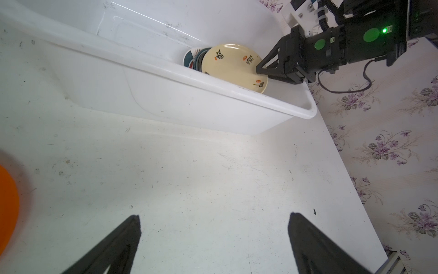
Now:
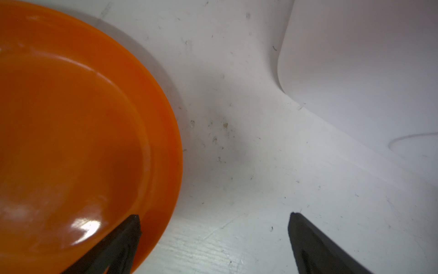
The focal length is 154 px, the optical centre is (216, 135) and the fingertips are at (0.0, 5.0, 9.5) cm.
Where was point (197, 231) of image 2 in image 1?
[63, 234]
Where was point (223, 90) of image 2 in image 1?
[59, 142]
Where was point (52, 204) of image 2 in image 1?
out of view
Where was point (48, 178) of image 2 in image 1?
out of view
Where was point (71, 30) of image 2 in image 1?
out of view
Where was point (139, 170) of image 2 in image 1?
out of view
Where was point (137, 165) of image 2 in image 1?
out of view
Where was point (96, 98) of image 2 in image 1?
out of view
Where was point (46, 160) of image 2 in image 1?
out of view
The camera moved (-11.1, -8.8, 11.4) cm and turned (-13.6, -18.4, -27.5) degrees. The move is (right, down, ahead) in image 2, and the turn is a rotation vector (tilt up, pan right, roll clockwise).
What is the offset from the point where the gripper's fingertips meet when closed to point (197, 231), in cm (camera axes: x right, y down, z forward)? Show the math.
In image 1: (63, 234)
Lens distortion: small
Without the rotation = (63, 234) rotated by (13.6, 18.4, 27.5) degrees = (132, 126)
Parallax in y = 126 - 231 = -105 px
Pixels from centre = 126 - 135 = -9 px
Depth = (focal length × move down - pixels from centre × move ahead) / parallax = (154 × (-8.8) - (-9) × 11.4) / (-105) = (-1355.2 - (-102.6)) / (-105) = -1252.6 / (-105) = 11.9 cm
Right of the camera ≈ -1.5 cm
Down from the camera ≈ 6.9 cm
From the fingertips = (right, down, depth) - fingertips = (-1.5, 6.9, 11.9) - (0.0, 5.0, 9.5) = (-1.5, 1.9, 2.4) cm
Between the fingers? no
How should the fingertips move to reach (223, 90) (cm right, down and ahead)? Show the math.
In image 1: (59, 142)
Lens distortion: small
Without the rotation = (59, 142) rotated by (13.6, 18.4, 27.5) degrees = (149, 57)
Parallax in x = 149 - 223 = -74 px
Pixels from centre = 149 - 216 = -67 px
Depth = (focal length × move right - pixels from centre × move ahead) / parallax = (154 × (-11.1) - (-67) × 11.4) / (-74) = (-1709.4 - (-763.8)) / (-74) = -945.6 / (-74) = 12.8 cm
Right of the camera ≈ 0.6 cm
Down from the camera ≈ -3.5 cm
From the fingertips = (right, down, depth) - fingertips = (0.6, -3.5, 12.8) - (0.0, 5.0, 9.5) = (0.6, -8.5, 3.3) cm
Between the fingers? no
